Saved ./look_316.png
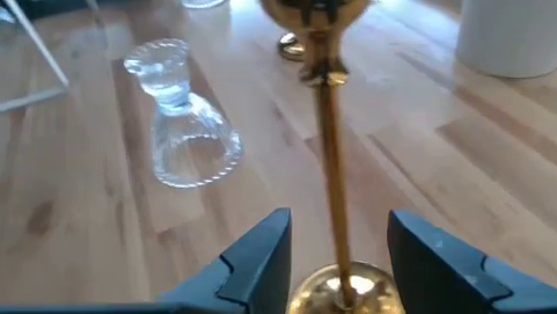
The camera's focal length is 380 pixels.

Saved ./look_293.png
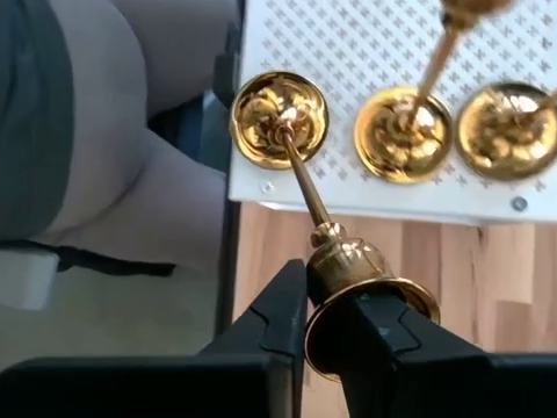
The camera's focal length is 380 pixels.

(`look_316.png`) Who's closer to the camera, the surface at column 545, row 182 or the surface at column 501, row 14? Should be the surface at column 545, row 182.
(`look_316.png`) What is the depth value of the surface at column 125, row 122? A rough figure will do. It's roughly 357 millimeters from the lens.
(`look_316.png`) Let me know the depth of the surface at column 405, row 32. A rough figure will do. The camera is 400 millimeters from the surface at column 405, row 32.
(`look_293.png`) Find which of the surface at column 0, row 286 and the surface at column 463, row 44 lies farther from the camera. The surface at column 0, row 286, I'd say.
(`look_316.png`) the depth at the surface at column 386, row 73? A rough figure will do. 349 millimeters or so.
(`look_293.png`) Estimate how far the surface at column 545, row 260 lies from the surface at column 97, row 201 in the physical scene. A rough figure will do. approx 652 millimeters
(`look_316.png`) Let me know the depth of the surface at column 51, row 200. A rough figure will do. Roughly 297 millimeters from the viewpoint.
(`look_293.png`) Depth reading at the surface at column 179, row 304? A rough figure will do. The surface at column 179, row 304 sits about 1301 millimeters away.
